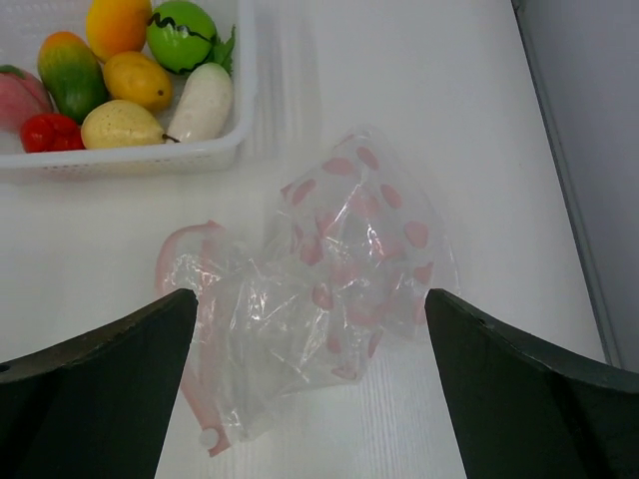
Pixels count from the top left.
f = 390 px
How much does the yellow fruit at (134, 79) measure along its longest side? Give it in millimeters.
82 mm
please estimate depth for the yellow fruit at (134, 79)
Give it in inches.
17.0 in
